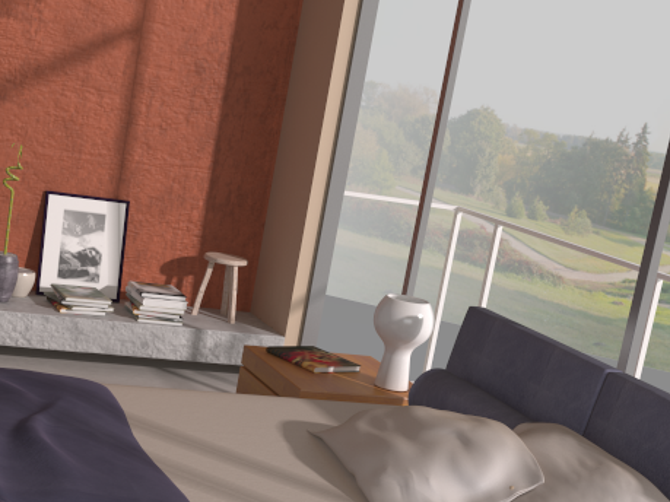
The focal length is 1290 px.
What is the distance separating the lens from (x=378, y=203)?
24174mm

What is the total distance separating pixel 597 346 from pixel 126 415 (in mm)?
20168

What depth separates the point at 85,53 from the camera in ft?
22.2

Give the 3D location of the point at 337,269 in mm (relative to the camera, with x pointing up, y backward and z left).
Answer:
(-348, -24481, -49)

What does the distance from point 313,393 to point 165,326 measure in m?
2.19

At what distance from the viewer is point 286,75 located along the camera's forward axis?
7.23 meters

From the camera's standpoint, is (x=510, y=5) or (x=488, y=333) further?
(x=510, y=5)

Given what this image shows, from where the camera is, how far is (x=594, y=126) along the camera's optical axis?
23.0 metres

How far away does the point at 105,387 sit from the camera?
4061mm

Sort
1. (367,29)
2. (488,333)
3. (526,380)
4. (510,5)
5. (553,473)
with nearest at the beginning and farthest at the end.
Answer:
(553,473)
(526,380)
(488,333)
(367,29)
(510,5)

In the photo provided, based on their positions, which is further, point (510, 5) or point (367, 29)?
point (510, 5)

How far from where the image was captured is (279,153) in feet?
23.8

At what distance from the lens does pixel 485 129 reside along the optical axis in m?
23.5

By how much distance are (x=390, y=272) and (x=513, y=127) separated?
3.42 meters

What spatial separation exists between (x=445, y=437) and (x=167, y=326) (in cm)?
328

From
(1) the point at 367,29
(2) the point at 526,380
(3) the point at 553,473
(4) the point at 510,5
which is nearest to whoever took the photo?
(3) the point at 553,473

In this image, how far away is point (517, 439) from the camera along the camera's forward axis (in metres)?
3.53

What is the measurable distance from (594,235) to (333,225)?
16904 millimetres

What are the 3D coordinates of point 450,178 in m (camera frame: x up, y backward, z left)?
(1.30, -23.77, -2.07)

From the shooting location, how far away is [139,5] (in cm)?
684

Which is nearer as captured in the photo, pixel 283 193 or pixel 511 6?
pixel 283 193

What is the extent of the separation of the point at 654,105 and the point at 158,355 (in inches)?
690

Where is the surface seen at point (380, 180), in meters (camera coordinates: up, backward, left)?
(1.30, -24.12, -0.82)
